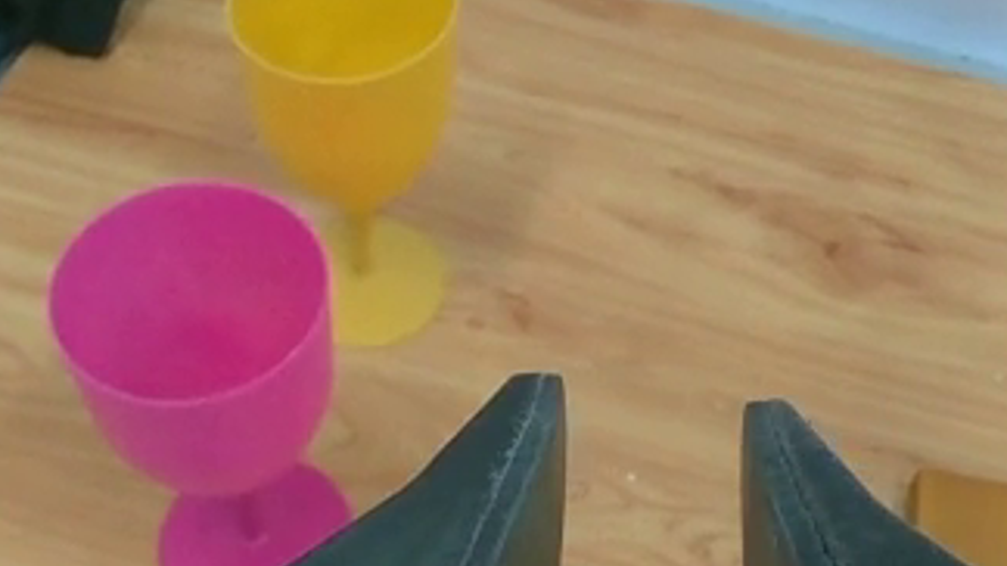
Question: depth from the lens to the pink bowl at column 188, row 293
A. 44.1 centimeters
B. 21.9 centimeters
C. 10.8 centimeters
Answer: A

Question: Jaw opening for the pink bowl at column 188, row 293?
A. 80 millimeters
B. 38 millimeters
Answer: A

